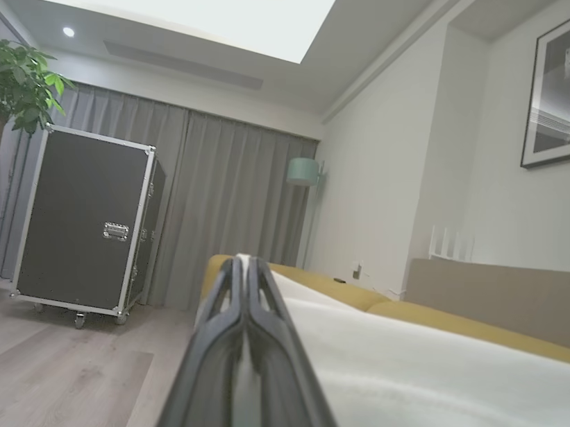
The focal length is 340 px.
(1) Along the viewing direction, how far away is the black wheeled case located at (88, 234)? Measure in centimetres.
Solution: About 222.4 centimetres from the camera.
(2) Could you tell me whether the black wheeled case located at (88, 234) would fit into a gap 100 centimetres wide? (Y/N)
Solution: Y
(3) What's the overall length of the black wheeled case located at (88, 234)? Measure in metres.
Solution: It's about 1.164 metres long.
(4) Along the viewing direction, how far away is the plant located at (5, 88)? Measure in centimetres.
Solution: Looks like 240.4 centimetres.
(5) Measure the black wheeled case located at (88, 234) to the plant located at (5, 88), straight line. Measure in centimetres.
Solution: It comes to 129.8 centimetres.
